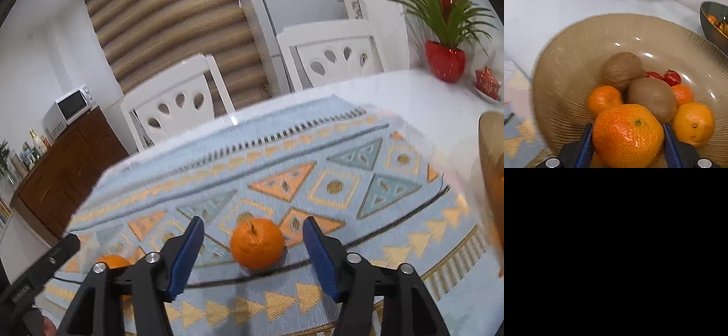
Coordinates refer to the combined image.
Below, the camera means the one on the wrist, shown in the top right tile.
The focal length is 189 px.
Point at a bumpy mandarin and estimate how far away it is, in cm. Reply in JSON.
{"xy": [628, 136], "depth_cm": 9.9}
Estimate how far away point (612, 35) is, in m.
0.272
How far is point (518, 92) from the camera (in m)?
0.211
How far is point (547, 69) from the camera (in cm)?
18.7
